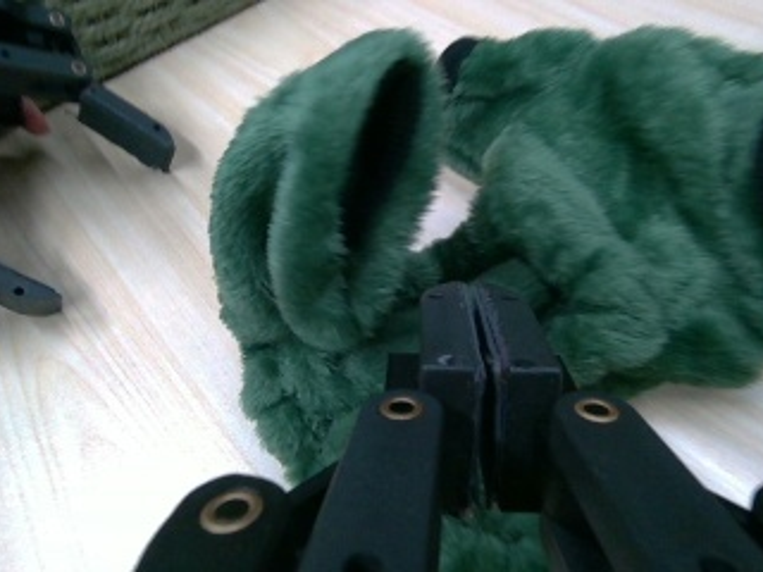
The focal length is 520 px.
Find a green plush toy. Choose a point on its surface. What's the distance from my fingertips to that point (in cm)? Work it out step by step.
Where the fingertips would meet: at (457, 316), depth ≈ 11.2 cm
Green plush toy: at (697, 170), depth ≈ 13.6 cm
Forward = object depth - fingertip depth = 13.6 - 11.2 = 2.4 cm
Right of the fingertips ≈ 6.5 cm
Down from the fingertips ≈ -3.7 cm
Distance = √(forward² + right² + down²) = √(2.4² + 6.5² + (-3.7)²) = 7.9 cm
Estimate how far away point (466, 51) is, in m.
0.181
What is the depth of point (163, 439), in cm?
16.7
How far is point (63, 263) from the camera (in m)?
0.217
